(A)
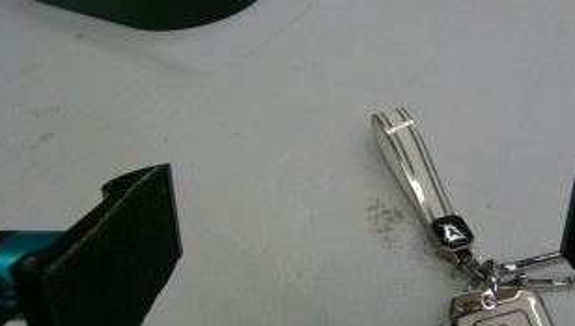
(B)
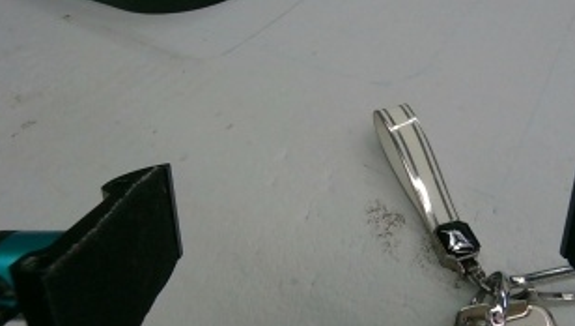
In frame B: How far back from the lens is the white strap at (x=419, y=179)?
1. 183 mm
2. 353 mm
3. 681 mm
1

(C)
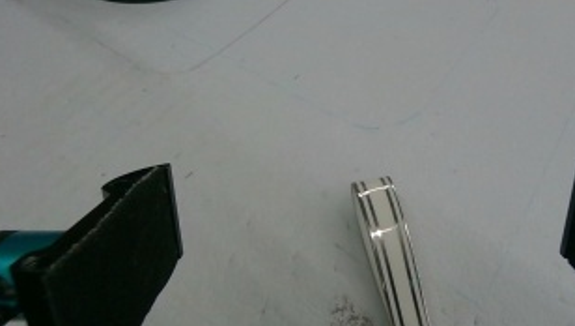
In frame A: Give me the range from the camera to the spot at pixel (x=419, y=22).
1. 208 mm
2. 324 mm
2

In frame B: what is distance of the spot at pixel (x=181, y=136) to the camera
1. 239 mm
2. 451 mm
1

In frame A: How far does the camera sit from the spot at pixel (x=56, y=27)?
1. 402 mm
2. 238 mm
1

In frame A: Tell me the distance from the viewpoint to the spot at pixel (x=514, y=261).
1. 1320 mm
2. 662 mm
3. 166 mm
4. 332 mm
3

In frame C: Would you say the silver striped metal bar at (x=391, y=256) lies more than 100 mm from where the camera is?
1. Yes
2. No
1

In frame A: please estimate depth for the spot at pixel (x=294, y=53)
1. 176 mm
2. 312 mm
2

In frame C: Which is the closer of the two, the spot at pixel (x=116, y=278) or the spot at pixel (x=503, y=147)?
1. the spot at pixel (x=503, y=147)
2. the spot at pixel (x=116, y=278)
2

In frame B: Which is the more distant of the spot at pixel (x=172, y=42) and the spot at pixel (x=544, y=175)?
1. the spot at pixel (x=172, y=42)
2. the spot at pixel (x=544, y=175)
1

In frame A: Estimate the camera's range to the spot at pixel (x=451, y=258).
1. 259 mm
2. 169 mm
2

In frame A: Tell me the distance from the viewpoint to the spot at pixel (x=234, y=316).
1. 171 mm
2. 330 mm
1

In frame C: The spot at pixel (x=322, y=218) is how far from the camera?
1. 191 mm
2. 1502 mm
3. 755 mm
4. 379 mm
1

